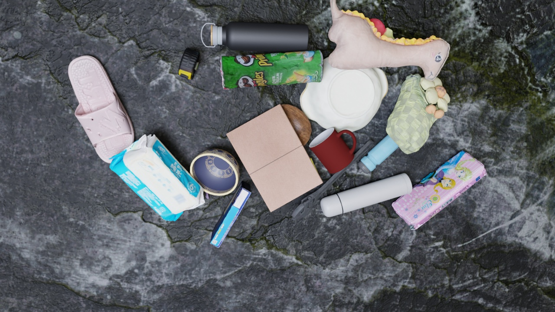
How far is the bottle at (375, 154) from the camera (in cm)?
97.3
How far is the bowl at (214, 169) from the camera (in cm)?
91.2
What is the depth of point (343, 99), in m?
0.896
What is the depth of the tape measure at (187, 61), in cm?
86.7
